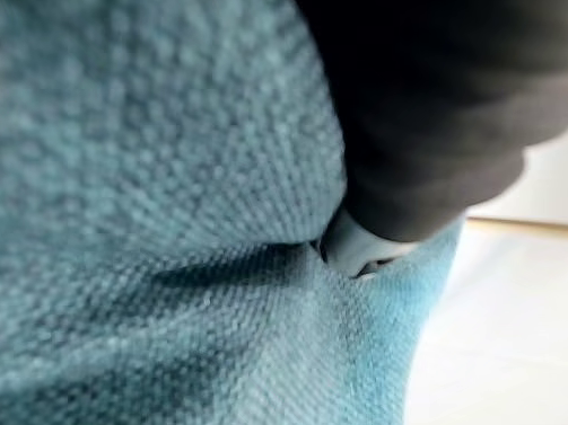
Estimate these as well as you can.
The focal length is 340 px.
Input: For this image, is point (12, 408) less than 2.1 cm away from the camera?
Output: no
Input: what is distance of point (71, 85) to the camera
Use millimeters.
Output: The depth is 45 mm.
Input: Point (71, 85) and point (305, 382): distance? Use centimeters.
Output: Roughly 7.9 cm in a straight line.
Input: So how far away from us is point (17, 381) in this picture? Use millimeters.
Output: It's 52 mm away.
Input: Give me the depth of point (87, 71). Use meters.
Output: Approximately 0.045 m.
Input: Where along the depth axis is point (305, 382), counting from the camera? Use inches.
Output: 3.4 in or so.
